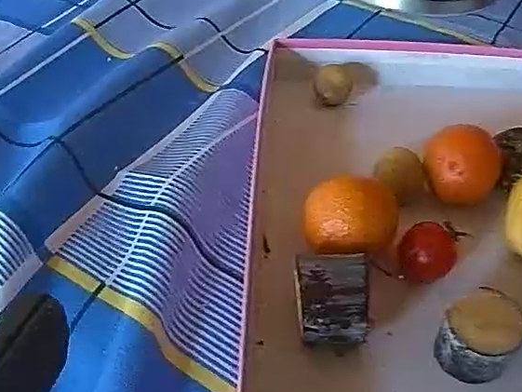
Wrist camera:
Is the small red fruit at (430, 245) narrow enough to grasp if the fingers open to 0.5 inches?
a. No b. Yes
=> a
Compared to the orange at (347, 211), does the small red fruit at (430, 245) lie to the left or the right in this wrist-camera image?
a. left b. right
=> b
